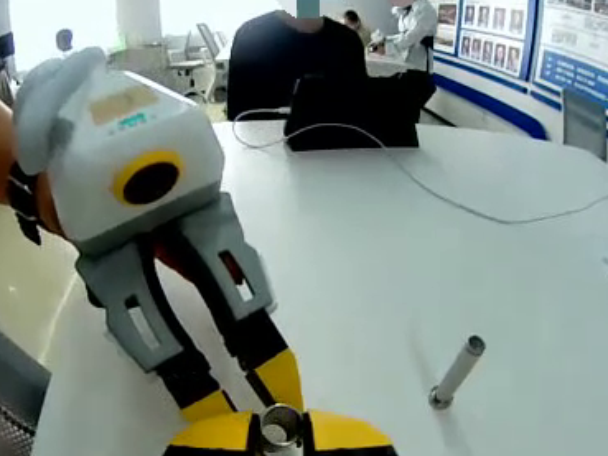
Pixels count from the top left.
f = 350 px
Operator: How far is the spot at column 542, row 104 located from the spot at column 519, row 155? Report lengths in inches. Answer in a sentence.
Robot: The 3D distance between the spot at column 542, row 104 and the spot at column 519, row 155 comes to 84.7in.
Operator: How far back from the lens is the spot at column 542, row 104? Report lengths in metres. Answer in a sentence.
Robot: The spot at column 542, row 104 is at a depth of 2.072m.
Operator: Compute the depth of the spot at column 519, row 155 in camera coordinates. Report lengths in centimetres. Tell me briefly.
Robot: The depth of the spot at column 519, row 155 is 62.2cm.
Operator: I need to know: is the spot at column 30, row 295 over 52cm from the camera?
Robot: Yes.
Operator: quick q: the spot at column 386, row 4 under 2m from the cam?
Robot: No.
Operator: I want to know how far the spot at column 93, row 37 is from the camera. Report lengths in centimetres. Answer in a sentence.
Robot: The range from the camera to the spot at column 93, row 37 is 329.6cm.
